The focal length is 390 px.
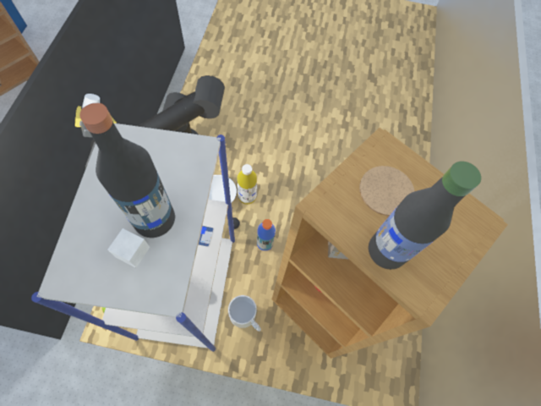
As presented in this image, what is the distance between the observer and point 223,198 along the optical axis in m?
1.409

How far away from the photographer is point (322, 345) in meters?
1.199

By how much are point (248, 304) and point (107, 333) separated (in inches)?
17.33

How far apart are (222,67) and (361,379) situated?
1.317m

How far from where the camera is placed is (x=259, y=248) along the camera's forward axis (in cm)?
133.0

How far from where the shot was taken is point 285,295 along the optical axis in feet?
4.128

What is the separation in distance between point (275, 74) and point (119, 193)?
129.0 cm

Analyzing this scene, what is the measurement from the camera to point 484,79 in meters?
1.189

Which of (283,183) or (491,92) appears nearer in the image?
(491,92)

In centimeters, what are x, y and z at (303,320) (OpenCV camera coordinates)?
(10.3, 37.0, 122.8)

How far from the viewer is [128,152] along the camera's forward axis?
0.495 m

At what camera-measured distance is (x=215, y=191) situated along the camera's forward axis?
1.419 metres

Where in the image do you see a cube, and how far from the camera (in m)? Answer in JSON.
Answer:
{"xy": [128, 248], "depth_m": 0.635}

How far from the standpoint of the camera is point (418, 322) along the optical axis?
556 millimetres

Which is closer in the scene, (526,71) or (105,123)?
(105,123)

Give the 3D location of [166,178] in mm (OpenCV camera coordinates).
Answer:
(-197, -46, 739)

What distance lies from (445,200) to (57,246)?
61.8 centimetres

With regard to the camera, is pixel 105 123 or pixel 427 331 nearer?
pixel 105 123

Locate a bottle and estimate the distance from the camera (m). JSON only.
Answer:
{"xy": [422, 217], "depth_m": 0.430}
